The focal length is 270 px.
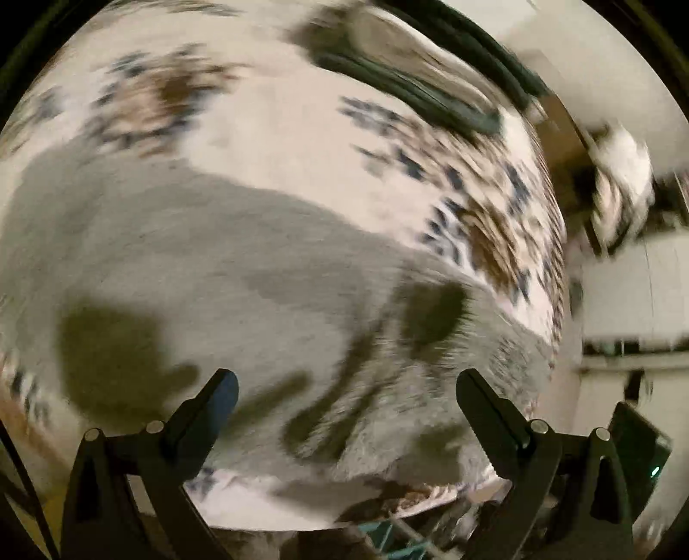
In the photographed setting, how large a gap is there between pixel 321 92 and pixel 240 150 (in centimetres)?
14.2

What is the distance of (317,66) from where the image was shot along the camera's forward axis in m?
0.265

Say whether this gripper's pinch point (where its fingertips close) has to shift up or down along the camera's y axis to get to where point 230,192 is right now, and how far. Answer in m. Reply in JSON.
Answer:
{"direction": "up", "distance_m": 0.122}

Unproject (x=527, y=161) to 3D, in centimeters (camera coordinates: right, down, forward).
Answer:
(45.0, -32.0, 48.6)

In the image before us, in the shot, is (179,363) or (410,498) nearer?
(179,363)

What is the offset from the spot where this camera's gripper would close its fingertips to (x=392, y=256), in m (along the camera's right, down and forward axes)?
(0.047, -0.069, 0.139)

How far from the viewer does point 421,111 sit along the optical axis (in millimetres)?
332

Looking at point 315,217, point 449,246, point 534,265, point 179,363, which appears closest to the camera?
point 179,363

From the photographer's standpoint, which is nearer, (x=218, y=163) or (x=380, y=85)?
(x=218, y=163)

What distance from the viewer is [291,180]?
24.0cm

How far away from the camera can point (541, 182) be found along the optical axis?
50.3cm

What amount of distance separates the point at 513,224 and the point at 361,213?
317mm

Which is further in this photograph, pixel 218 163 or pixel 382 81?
pixel 382 81

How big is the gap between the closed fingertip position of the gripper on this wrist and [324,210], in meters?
0.166

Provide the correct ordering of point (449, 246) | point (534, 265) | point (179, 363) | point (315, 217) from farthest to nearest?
point (534, 265), point (449, 246), point (315, 217), point (179, 363)

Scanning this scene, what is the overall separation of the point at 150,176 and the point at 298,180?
0.492ft

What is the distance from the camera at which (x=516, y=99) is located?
10.12 inches

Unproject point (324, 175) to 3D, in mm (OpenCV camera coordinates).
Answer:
(-23, -119, 256)

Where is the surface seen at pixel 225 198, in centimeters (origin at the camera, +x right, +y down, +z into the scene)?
(-10.7, -8.1, 20.5)

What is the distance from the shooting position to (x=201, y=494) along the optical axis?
0.170 m

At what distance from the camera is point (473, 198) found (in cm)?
35.7

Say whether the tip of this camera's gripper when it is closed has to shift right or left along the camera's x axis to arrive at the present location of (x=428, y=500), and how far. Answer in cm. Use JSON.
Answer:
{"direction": "right", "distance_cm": 11.6}

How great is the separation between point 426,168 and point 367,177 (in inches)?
4.06

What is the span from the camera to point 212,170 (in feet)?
0.679

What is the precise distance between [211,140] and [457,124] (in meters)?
0.373

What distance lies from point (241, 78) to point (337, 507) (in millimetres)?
519

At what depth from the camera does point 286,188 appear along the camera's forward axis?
23.7 centimetres
